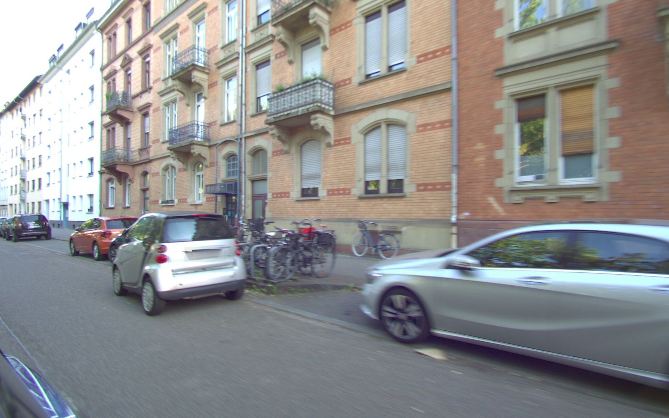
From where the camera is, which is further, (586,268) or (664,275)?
(586,268)

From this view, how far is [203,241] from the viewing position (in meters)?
5.67

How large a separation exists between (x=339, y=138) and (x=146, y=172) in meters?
15.7

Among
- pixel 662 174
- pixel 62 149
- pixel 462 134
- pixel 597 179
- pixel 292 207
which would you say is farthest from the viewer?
pixel 62 149

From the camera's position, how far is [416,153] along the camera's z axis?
10.4 m

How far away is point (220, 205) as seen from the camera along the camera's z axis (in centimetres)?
1689

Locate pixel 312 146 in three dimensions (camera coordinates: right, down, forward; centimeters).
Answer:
(-82, -225, 1335)

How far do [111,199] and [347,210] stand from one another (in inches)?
928

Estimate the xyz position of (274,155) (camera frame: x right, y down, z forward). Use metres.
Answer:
(-2.39, -2.08, 14.38)

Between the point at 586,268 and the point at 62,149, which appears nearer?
the point at 586,268

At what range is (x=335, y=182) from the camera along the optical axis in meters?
12.3

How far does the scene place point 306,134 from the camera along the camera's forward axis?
13.3 meters

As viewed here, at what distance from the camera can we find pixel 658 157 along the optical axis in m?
7.07

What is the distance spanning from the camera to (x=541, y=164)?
8.58m

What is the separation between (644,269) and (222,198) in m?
16.0

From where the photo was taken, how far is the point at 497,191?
892 cm

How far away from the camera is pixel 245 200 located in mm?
15644

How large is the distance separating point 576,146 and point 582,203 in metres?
1.25

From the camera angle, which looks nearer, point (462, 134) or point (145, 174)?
point (462, 134)

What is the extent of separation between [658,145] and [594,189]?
1.24 metres

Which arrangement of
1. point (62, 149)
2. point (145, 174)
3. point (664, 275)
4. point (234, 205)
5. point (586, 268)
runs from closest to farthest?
point (664, 275)
point (586, 268)
point (234, 205)
point (145, 174)
point (62, 149)

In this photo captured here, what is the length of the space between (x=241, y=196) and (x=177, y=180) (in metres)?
6.09

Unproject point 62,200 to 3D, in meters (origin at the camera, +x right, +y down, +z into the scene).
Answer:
(-26.90, -0.86, 34.99)
